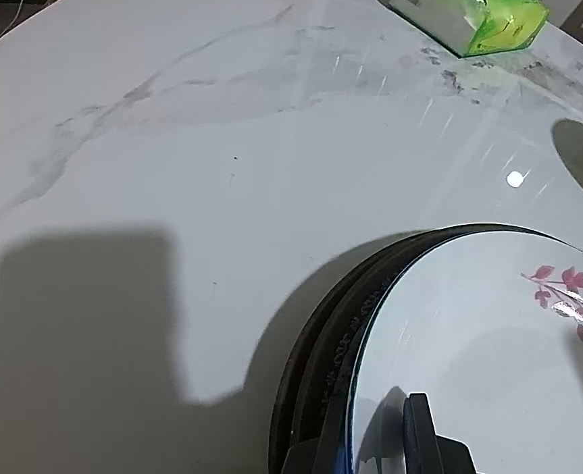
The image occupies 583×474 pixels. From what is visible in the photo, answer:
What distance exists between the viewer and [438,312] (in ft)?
0.449

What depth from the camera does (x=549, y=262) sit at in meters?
0.151

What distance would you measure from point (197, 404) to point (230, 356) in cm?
2.2

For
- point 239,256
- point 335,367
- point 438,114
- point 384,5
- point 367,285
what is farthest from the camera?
point 384,5

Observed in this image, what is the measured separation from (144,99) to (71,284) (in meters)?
0.121

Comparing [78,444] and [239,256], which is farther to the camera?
[239,256]

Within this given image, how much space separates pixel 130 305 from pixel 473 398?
0.456ft

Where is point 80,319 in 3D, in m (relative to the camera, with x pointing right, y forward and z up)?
(-0.088, 0.153, -0.029)

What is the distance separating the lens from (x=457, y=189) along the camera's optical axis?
0.219 m

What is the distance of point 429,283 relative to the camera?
0.437 feet

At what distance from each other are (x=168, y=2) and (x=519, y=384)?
0.372 metres

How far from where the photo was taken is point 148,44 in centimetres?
26.7

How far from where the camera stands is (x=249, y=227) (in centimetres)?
18.6

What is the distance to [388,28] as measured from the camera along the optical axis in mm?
324

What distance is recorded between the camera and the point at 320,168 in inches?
8.36

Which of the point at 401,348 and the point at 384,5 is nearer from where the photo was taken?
the point at 401,348

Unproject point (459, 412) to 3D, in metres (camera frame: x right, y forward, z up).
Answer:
(0.058, 0.128, -0.062)
